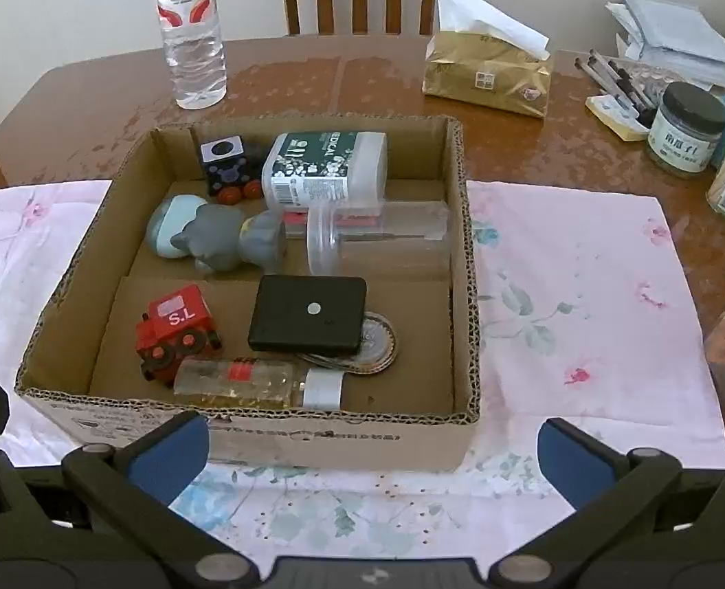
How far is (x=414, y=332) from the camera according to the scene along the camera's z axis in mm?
321

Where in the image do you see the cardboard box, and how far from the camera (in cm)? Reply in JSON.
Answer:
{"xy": [269, 440], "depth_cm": 24.7}

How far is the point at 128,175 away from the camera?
1.158 feet

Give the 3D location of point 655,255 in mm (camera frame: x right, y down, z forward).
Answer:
(243, -33, 375)

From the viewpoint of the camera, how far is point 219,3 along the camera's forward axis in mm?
1139

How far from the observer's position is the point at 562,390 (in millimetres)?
310

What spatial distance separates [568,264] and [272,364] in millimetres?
239

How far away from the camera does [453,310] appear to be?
31.9 cm

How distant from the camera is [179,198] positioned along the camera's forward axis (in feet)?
1.232

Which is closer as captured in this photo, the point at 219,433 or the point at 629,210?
the point at 219,433

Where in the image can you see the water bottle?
[189,14]

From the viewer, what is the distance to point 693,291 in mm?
354

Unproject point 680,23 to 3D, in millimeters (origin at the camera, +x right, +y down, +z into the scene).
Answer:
(746, -646, 910)

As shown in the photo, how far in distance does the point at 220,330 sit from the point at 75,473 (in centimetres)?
25.3

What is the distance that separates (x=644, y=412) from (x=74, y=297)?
0.381 meters

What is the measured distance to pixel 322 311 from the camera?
0.304 m

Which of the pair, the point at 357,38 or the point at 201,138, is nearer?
the point at 201,138

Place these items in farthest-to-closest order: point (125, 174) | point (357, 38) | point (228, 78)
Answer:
point (357, 38)
point (228, 78)
point (125, 174)

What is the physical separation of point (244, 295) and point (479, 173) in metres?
0.234
